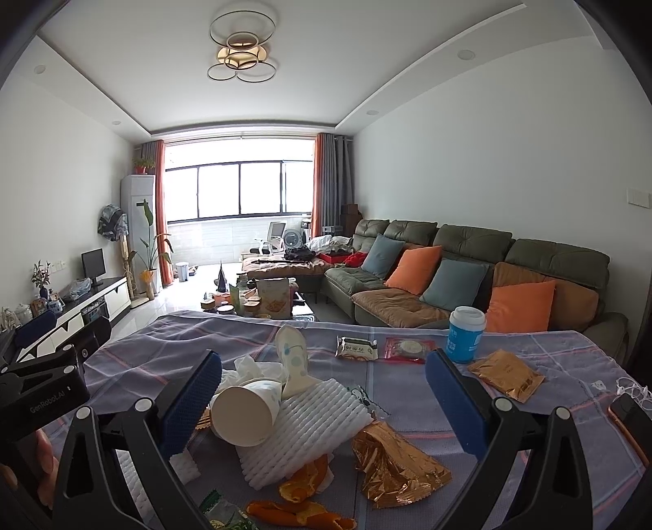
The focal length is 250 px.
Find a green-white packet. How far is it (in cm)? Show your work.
Pixel: (356, 349)
Endpoints: (337, 346), (377, 351)
Apparent size = sqrt((377 - 337)^2 + (351 - 346)^2) = 40 px
Physical size ≈ 6.3 cm
Distance = focal length * physical size / apparent size = 250 * 6.3 / 40 = 39.4 cm
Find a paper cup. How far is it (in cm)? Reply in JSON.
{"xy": [244, 411], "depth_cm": 17.1}
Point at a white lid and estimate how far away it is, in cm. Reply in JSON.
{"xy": [468, 316], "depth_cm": 31.9}
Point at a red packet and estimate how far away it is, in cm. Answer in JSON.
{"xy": [405, 349], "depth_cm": 36.7}
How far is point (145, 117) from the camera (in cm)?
206.9
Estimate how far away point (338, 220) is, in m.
3.898
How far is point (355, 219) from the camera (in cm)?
362.0
